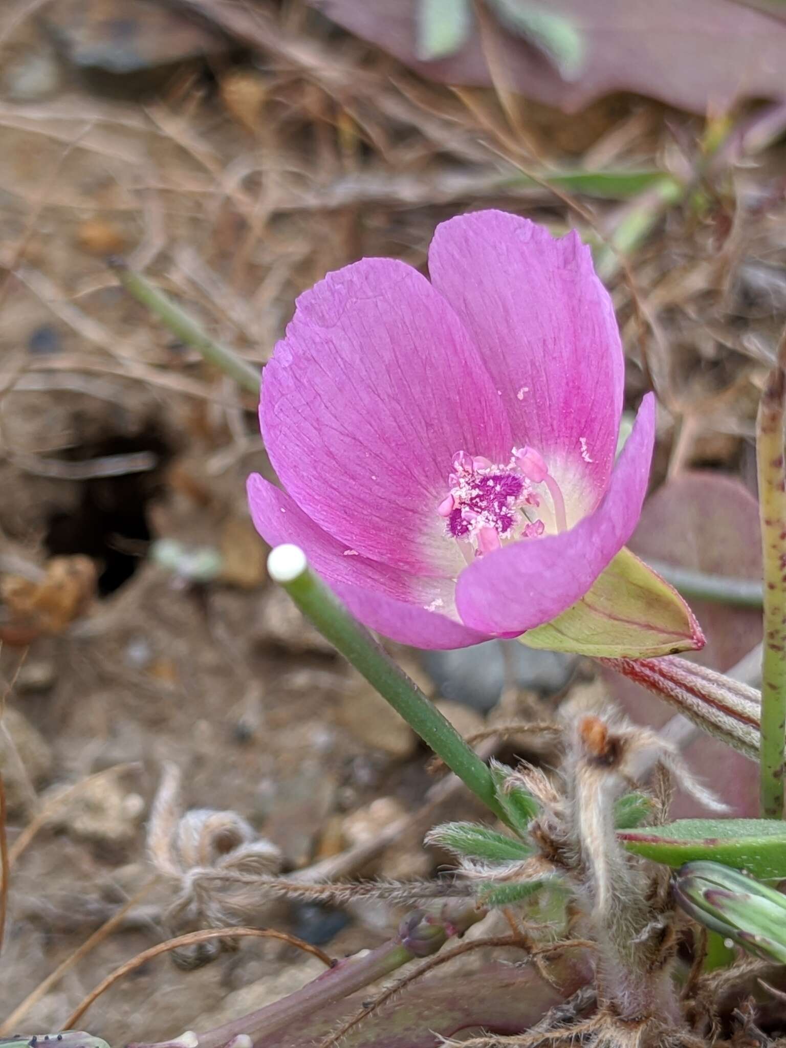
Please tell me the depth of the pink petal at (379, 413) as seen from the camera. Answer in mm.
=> That's 122 millimeters.
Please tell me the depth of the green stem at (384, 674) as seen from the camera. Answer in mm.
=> That's 100 millimeters.
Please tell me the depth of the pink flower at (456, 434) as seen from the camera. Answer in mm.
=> That's 126 millimeters.
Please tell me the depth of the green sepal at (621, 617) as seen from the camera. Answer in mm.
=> That's 110 millimeters.
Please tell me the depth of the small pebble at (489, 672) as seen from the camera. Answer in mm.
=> That's 156 millimeters.
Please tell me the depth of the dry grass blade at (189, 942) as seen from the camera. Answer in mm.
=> That's 118 millimeters.
